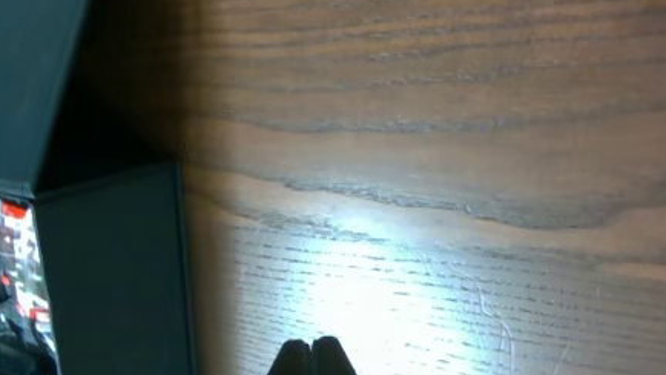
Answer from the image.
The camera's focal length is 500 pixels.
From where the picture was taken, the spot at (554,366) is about 19.2cm away.
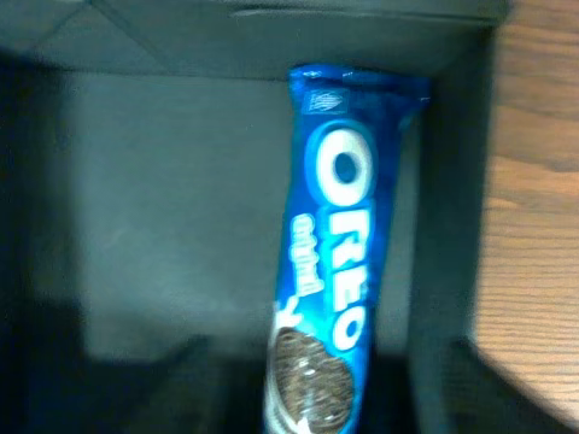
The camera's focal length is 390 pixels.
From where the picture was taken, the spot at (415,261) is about 18.8cm away.
